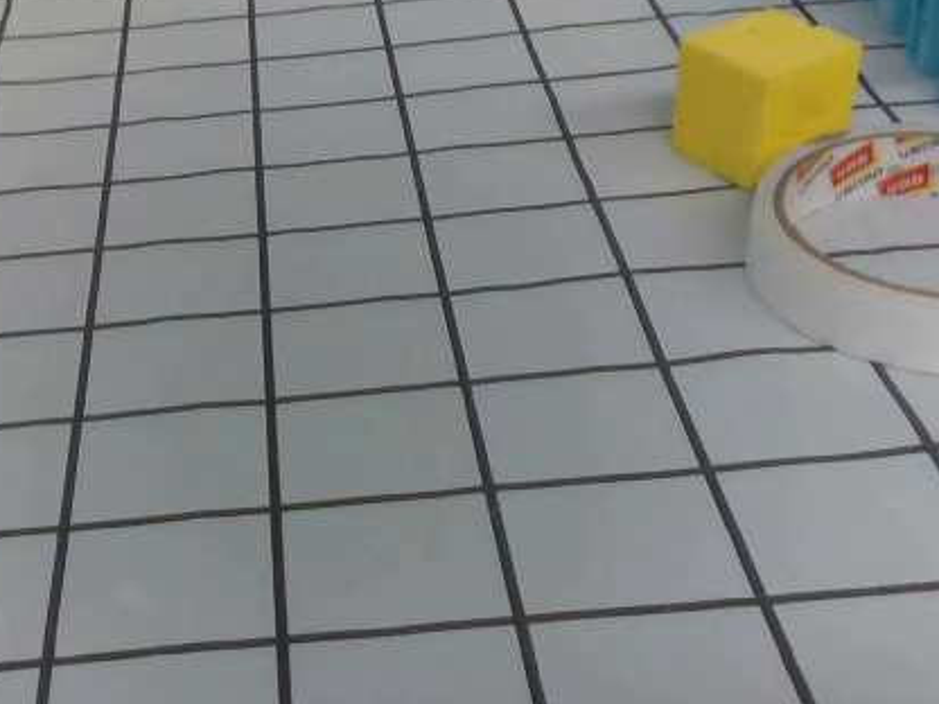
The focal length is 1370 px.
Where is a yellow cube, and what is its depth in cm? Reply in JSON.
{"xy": [766, 91], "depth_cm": 38.5}
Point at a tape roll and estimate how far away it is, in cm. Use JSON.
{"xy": [890, 229], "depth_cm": 38.8}
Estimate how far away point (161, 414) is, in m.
0.349
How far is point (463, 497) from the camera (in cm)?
31.5
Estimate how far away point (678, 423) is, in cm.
33.0
